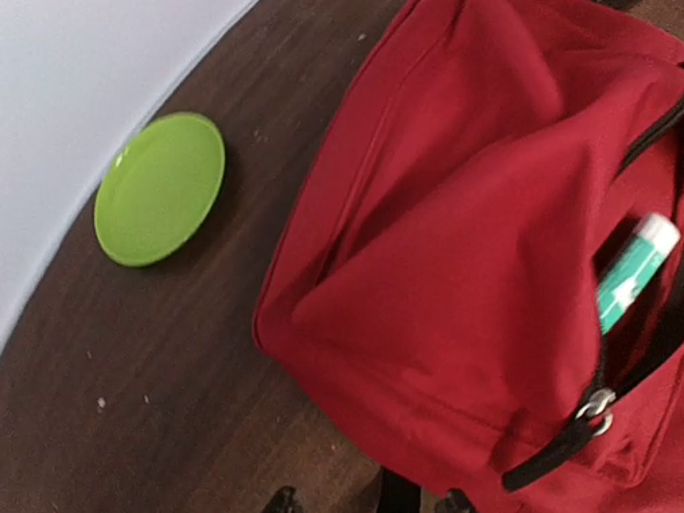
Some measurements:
camera range to the surface at x=591, y=374: 14.4 cm
the surface at x=10, y=446 depth value: 37.0 cm
closest to lens, the surface at x=295, y=251 or the surface at x=195, y=348: the surface at x=295, y=251
range the surface at x=57, y=124 to the surface at x=195, y=348: 27.3 cm
true distance the surface at x=10, y=446 to the surface at x=661, y=349: 56.3 cm
the surface at x=449, y=443 to the surface at x=661, y=349 depth separation: 4.1 cm
depth at the surface at x=57, y=124: 38.6 cm
Distance (the surface at x=295, y=251, the surface at x=449, y=443): 12.6 cm
